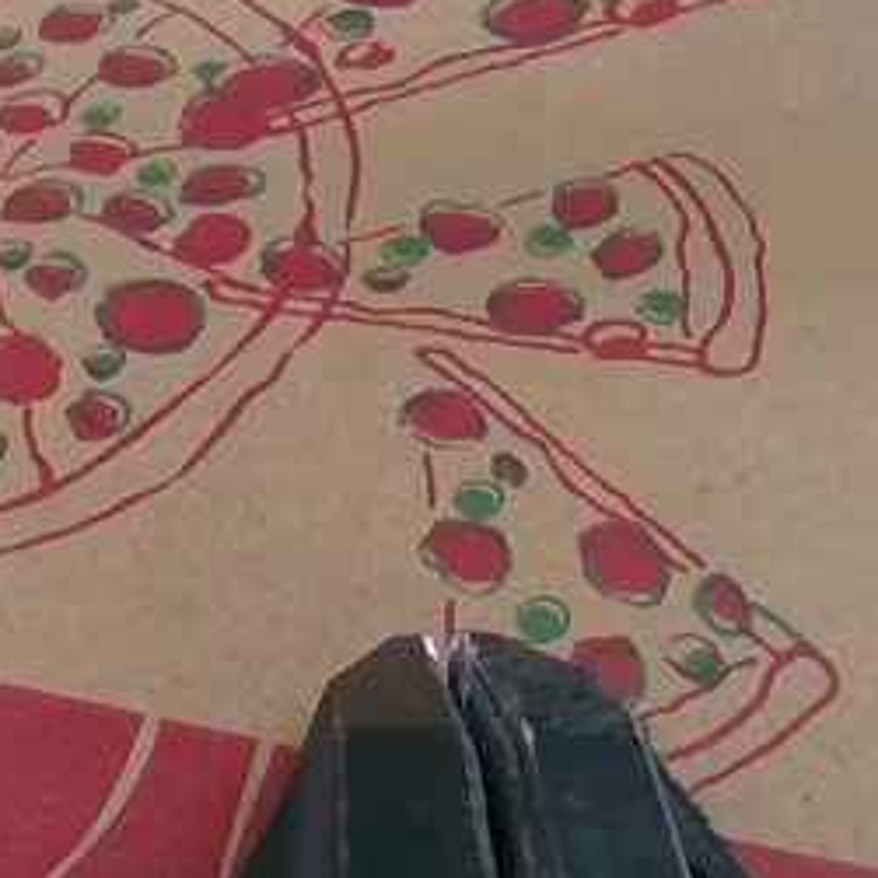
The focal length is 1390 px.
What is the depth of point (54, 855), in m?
0.098
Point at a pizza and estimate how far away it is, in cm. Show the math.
Location: (536, 547)
Edge pixels: (422, 468), (769, 751)
Size in the image = sqrt((769 - 422)^2 + (751 - 468)^2) = 448 px
Physical size: about 3.8 cm
Distance from the camera = focal length * physical size / size in the image = 1390 * 3.8 / 448 = 11.8 cm
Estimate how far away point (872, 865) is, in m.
0.095
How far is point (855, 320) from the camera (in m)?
0.132
